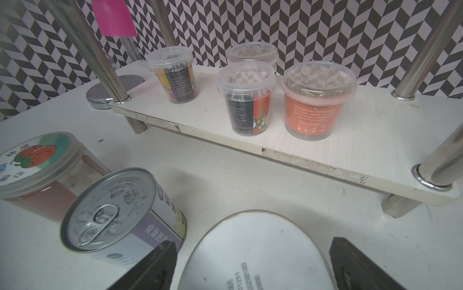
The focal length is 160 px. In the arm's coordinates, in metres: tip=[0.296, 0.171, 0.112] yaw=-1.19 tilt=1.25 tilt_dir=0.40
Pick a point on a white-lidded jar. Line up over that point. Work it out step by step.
White-lidded jar: at (253, 256)
Going straight down, the gripper lands at: (251, 246)
Error right in the picture ≈ 0.001 m
Error up in the picture ≈ -0.005 m
Picture right, in the arm's axes = (cos(yaw), sin(yaw)) = (cos(-1.19), sin(-1.19)) = (0.372, -0.928)
Picture up, in the arm's axes = (-sin(yaw), cos(yaw)) = (0.928, 0.372)
Move = error right × picture right + error up × picture up = 0.001 × (0.372, -0.928) + (-0.005) × (0.928, 0.372) = (-0.004, -0.003) m
New position = tip + move = (0.296, 0.171) + (-0.004, -0.003) = (0.292, 0.168) m
Length of the move = √((-0.004)² + (-0.003)²) = 0.005 m
Lined up to begin with (within 0.02 m)? 0.005 < 0.02, so yes
